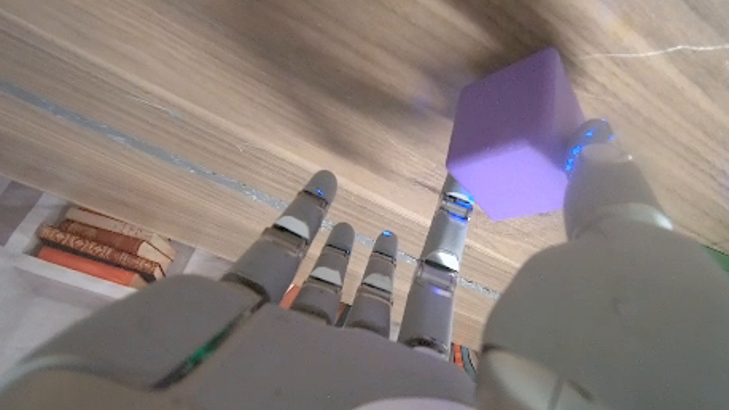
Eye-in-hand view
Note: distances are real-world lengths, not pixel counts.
Question: Could you work out the distance between pixel x=645, y=65 and pixel x=107, y=208?
Answer: about 55.9 centimetres

Question: Of pixel x=107, y=208 and pixel x=530, y=139, which lies nearer to the camera?
Answer: pixel x=530, y=139

Question: Looking at this photo, is pixel x=11, y=161 or pixel x=503, y=127 farther from where the picture was taken?
Answer: pixel x=11, y=161

Question: I want to know how far pixel x=530, y=150 is from the camera.
Answer: about 11.2 centimetres

Question: Pixel x=199, y=231 or pixel x=645, y=65, which one's closer?
Answer: pixel x=645, y=65

